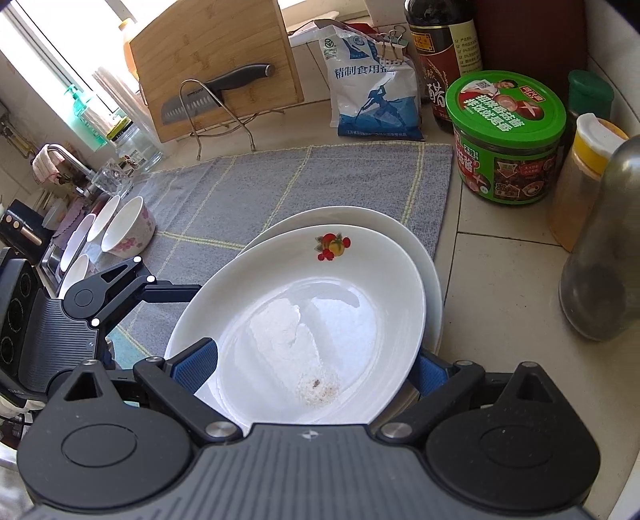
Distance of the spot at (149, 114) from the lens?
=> around 53.6 cm
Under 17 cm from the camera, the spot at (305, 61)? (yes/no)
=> no
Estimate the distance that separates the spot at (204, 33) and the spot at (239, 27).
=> around 7.2 cm
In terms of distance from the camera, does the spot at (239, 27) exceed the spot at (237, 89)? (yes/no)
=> no
